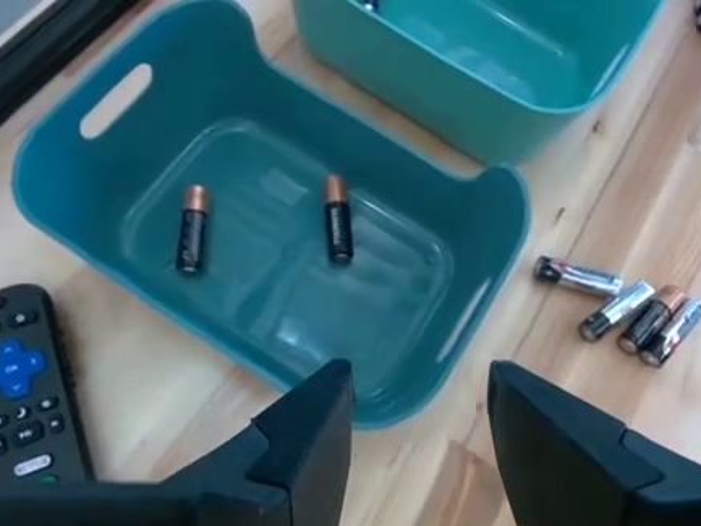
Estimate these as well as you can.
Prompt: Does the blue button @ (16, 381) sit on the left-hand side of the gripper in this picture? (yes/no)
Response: yes

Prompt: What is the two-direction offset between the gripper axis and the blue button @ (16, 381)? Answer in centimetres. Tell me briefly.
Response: Move the gripper 17.9cm left and 6.4cm down.

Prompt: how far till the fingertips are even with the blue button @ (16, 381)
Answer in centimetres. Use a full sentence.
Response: The approach depth from the fingertips to the blue button @ (16, 381) is about 11.8cm.

